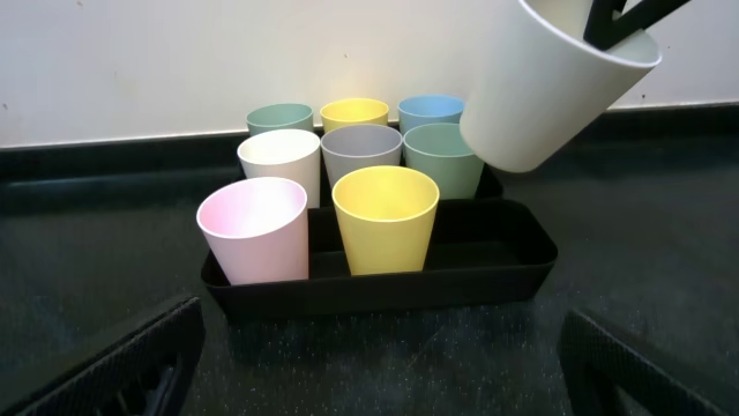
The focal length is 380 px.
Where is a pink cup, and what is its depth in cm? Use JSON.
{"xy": [252, 214], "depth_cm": 29.2}
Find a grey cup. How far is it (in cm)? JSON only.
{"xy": [360, 146], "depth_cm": 37.6}
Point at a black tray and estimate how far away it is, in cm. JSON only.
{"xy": [491, 258], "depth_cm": 33.1}
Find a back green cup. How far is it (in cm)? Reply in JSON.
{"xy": [450, 157], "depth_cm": 31.4}
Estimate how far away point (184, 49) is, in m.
0.447
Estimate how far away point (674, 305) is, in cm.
27.8
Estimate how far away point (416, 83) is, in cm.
46.8
